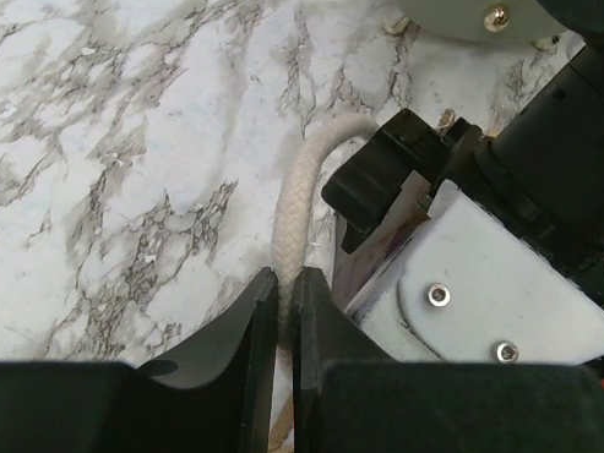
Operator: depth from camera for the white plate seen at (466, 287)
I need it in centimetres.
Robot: It's about 11.1 cm away.
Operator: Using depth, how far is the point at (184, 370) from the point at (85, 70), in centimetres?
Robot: Roughly 42.2 cm in a straight line.
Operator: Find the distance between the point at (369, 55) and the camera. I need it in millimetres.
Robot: It's 452 mm away.
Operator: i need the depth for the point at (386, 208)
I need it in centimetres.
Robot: Maybe 17.3 cm.
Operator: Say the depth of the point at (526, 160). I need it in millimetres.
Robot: It's roughly 163 mm from the lens.
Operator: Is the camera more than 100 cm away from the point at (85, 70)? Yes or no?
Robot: No.
